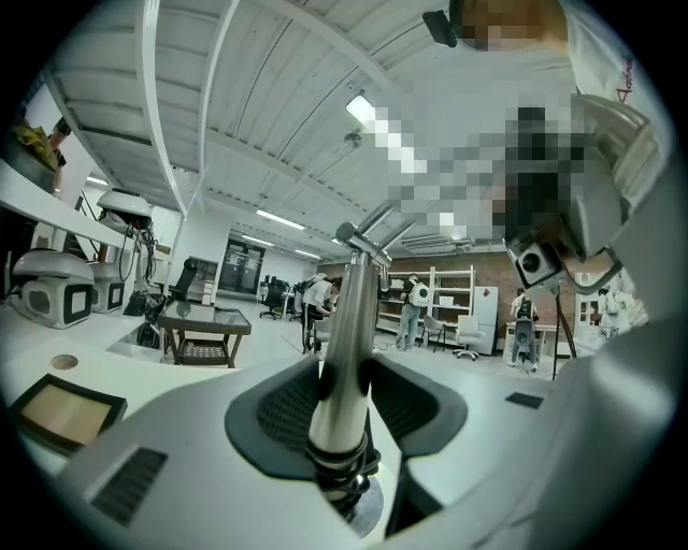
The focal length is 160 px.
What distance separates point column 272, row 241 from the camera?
15.9ft

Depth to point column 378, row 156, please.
6.4ft

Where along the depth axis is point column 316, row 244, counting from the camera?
16.3ft

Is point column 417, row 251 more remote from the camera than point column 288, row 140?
yes

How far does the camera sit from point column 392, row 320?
15.1ft

